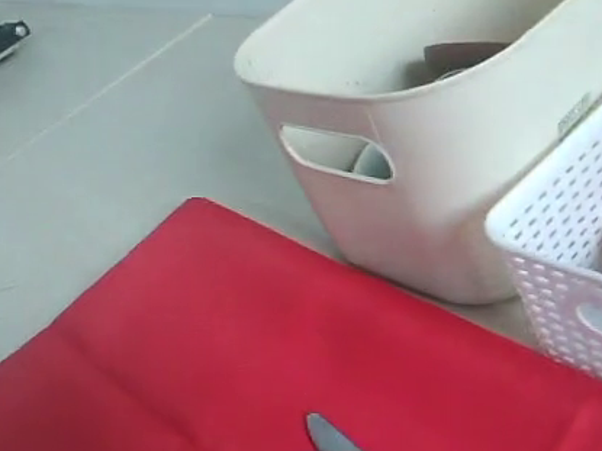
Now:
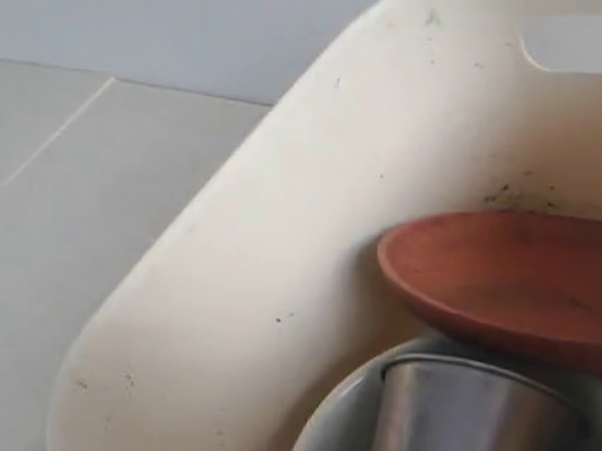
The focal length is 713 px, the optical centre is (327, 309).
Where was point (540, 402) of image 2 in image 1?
hidden
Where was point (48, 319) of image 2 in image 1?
[156, 155]
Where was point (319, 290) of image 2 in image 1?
[386, 70]
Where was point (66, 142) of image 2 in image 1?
[170, 55]
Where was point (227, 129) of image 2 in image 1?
hidden
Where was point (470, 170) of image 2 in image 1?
[493, 19]
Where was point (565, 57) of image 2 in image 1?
out of view
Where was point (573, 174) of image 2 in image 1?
hidden
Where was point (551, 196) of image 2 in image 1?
hidden
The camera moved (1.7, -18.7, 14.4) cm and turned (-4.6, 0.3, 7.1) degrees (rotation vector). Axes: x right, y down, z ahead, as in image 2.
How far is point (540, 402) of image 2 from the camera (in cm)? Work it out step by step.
Same point in image 1: hidden, so can't triangulate
Depth by eye ≈ 22.7 cm
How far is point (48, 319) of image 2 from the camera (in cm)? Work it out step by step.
Same point in image 1: (156, 155)
Lens distortion: small
Without the rotation = (156, 155) rotated by (4.6, -0.3, -7.1) degrees = (127, 117)
Shift in y = 117 - 319 = -202 px
Pixels from centre = 117 - 309 = -192 px
Depth = (focal length × move down - pixels from centre × move ahead) / shift = (713 × (-18.7) - (-192) × 14.4) / (-202) = (-13333.1 - (-2764.8)) / (-202) = -10568.3 / (-202) = 52.3 cm
